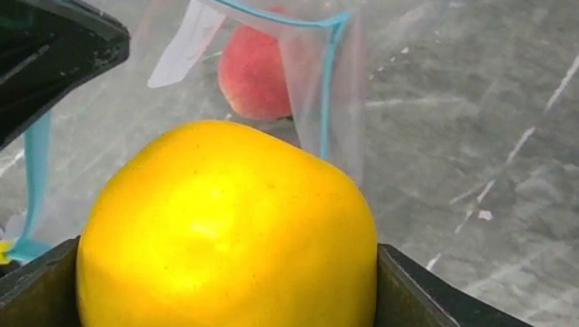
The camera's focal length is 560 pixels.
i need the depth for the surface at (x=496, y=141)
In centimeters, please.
36.8 cm from the camera.
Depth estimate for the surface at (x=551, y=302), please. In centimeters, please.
Estimated at 33.6 cm.
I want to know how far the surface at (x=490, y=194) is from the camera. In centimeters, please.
Looks like 36.2 cm.
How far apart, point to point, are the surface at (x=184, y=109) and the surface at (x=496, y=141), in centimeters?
I'd say 24.2 cm.
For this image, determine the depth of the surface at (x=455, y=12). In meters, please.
About 0.395 m from the camera.
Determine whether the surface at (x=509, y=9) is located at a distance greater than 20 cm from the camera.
Yep.
